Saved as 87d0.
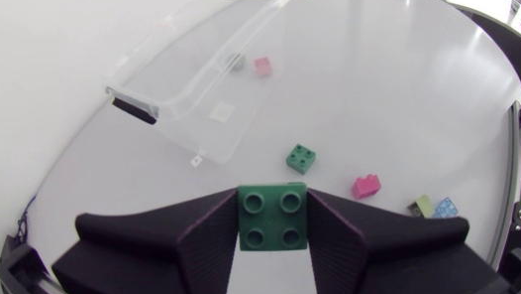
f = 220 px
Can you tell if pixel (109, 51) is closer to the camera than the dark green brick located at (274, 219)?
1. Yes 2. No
2.

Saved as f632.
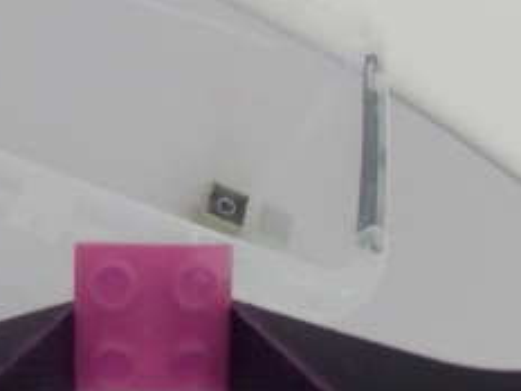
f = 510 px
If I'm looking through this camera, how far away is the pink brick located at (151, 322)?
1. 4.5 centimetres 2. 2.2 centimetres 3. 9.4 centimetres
3.

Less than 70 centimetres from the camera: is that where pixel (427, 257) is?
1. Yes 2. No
1.

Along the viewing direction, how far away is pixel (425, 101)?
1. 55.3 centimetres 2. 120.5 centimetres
1.

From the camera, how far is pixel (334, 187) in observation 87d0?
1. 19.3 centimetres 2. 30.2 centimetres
2.

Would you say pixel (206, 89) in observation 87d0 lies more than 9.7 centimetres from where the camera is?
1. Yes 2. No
1.

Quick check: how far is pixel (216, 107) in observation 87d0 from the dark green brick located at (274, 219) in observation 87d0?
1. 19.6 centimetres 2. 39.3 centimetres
1.

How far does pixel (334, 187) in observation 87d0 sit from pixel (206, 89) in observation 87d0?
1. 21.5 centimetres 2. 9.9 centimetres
1.

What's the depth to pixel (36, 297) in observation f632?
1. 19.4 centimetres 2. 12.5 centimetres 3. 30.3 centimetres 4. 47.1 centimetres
3.

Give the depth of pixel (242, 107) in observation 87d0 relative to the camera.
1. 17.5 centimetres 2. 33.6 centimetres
2.

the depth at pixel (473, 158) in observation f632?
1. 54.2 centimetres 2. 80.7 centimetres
1.

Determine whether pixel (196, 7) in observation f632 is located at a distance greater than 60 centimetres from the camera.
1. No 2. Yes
1.

